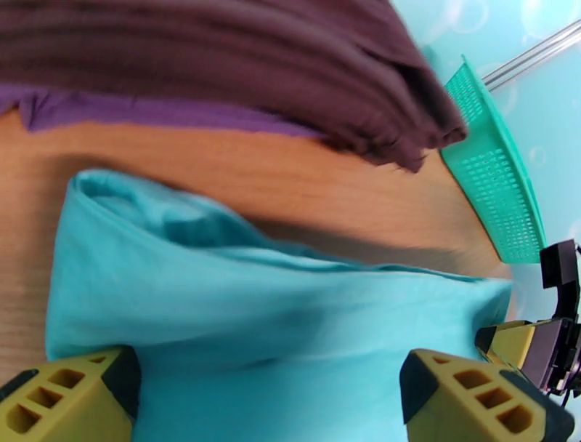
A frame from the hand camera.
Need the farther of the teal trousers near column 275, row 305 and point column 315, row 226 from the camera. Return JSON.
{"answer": "point column 315, row 226"}
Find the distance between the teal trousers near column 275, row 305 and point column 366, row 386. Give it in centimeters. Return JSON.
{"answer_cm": 7.8}
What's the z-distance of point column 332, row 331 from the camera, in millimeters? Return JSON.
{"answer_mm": 143}
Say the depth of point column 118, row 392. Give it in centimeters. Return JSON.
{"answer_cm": 7.1}
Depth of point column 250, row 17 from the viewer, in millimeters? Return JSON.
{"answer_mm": 95}
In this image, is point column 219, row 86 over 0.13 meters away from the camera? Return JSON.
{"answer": false}
